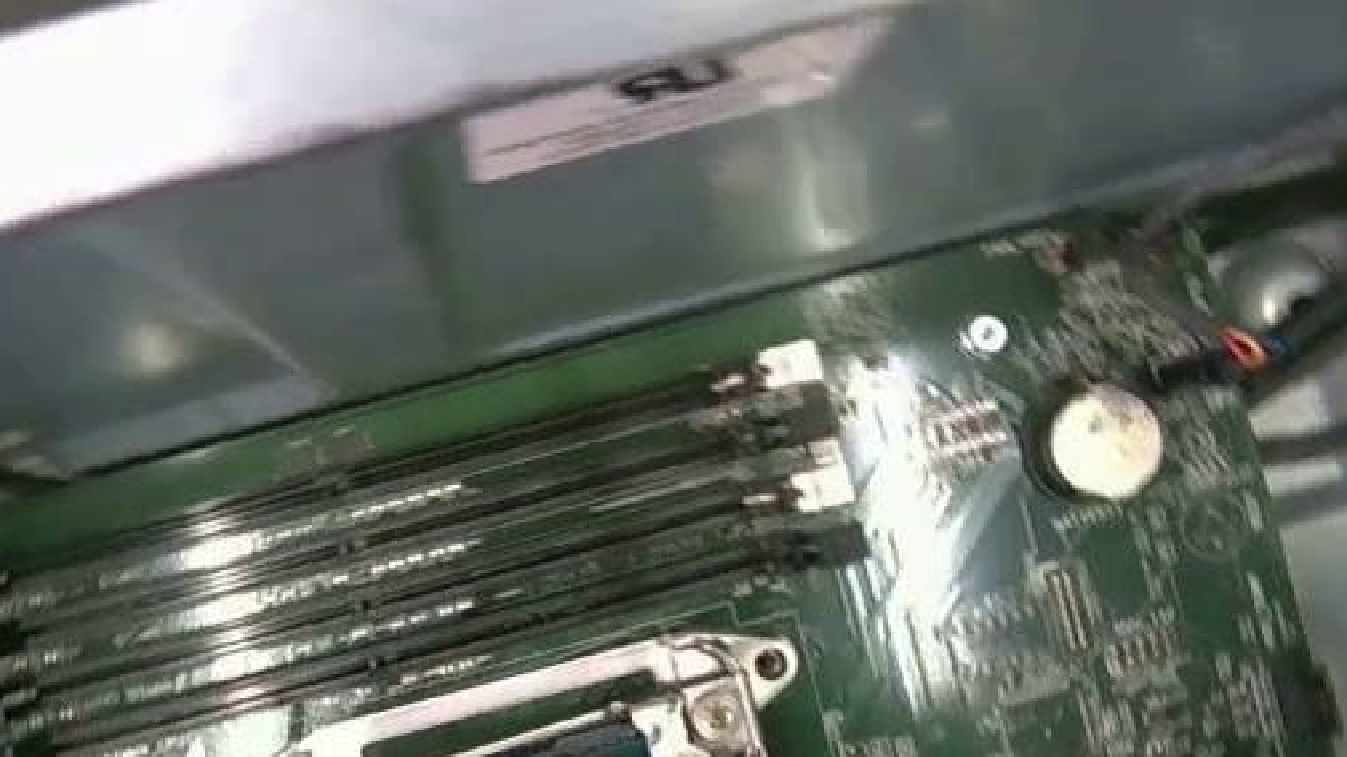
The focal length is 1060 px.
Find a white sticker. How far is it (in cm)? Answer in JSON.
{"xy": [796, 70], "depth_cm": 7.9}
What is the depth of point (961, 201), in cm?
15.8
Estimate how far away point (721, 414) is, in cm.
18.5
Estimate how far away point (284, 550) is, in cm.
18.6
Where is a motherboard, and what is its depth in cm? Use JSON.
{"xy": [860, 598], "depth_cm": 19.0}
